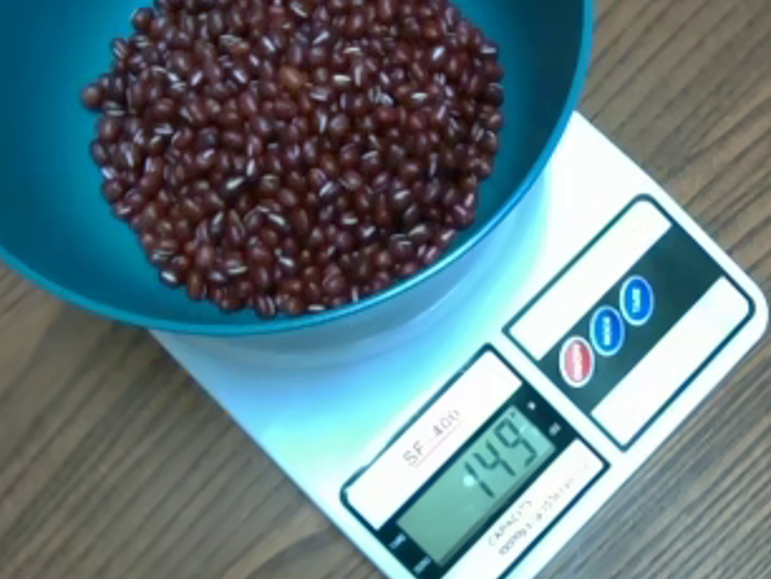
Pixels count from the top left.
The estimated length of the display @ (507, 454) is 0.051m.
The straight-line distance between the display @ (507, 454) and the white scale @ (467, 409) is 0.019m.
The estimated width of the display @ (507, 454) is 0.021m.
